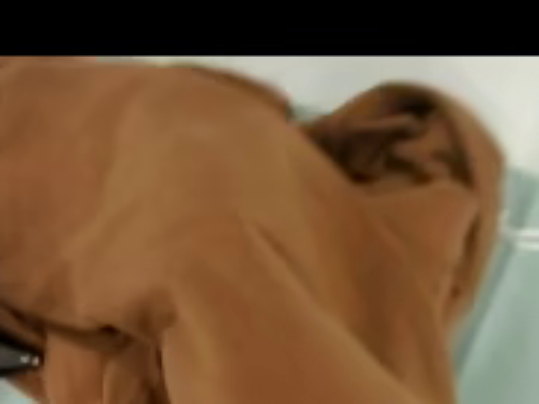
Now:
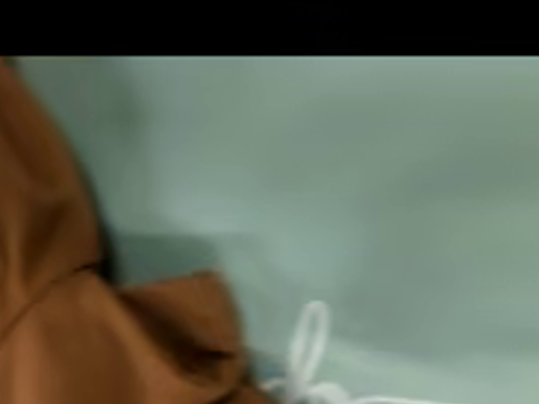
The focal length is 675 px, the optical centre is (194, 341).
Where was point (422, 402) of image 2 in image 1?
out of view
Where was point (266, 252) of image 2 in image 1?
out of view
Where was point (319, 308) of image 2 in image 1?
out of view
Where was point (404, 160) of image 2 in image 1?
out of view
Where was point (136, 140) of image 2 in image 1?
out of view
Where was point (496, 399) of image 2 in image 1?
out of view
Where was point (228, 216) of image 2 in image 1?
out of view
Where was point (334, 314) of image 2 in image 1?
out of view
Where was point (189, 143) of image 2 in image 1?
out of view
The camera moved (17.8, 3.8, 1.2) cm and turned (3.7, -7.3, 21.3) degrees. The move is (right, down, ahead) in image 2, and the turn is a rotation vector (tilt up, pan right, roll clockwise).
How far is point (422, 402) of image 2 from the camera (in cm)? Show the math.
Same point in image 1: out of view, so can't triangulate
Depth ≈ 17.5 cm
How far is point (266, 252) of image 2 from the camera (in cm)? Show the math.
Same point in image 1: out of view, so can't triangulate
Depth ≈ 18.4 cm
